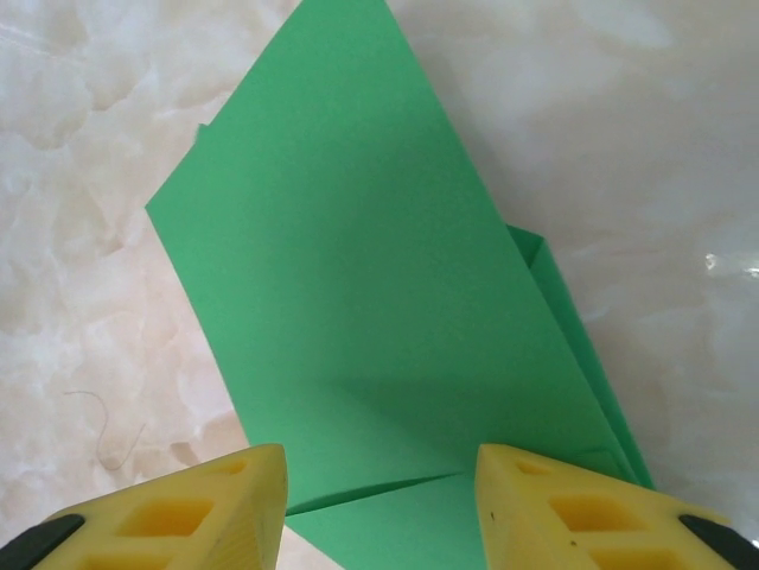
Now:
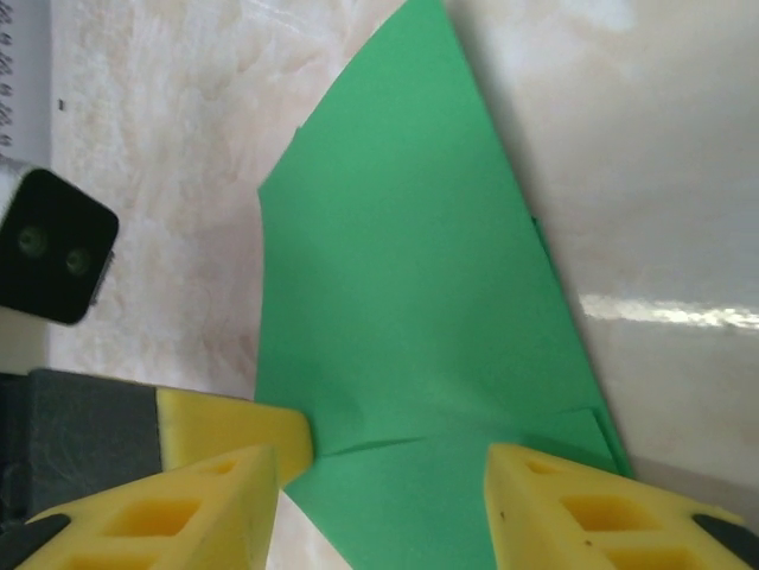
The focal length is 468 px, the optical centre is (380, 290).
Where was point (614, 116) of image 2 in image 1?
[667, 133]
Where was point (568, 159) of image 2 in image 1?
[622, 179]
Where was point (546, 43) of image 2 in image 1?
[569, 62]
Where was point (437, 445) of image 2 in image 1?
hidden
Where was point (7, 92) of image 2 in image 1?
out of view
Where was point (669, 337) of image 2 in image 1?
out of view
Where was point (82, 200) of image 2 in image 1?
moved
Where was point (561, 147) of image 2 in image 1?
[611, 168]
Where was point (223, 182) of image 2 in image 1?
[97, 252]
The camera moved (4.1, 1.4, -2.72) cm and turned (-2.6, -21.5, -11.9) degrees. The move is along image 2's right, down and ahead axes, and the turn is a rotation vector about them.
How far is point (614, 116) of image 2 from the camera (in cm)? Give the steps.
Match in image 1: (667, 133)
Lens distortion: small
With the camera's turn undone = (667, 133) rotated by (2.6, 21.5, 11.9) degrees = (1060, 149)
Parallax in x = 1060 - 614 = 446 px
Pixels from centre = 1060 - 380 = 680 px
Depth = (focal length · move right - pixels from centre · move ahead) / parallax = (468 · 4.1 - 680 · (-2.72)) / 446 = (1918.8 - (-1849.6)) / 446 = 3768.4 / 446 = 8.4 cm
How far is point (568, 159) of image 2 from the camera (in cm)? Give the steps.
Match in image 1: (622, 179)
Lens distortion: small
With the camera's turn undone = (622, 179) rotated by (2.6, 21.5, 11.9) degrees = (951, 207)
Parallax in x = 951 - 568 = 383 px
Pixels from centre = 951 - 380 = 571 px
Depth = (focal length · move right - pixels from centre · move ahead) / parallax = (468 · 4.1 - 571 · (-2.72)) / 383 = (1918.8 - (-1553.12)) / 383 = 3471.92 / 383 = 9.1 cm
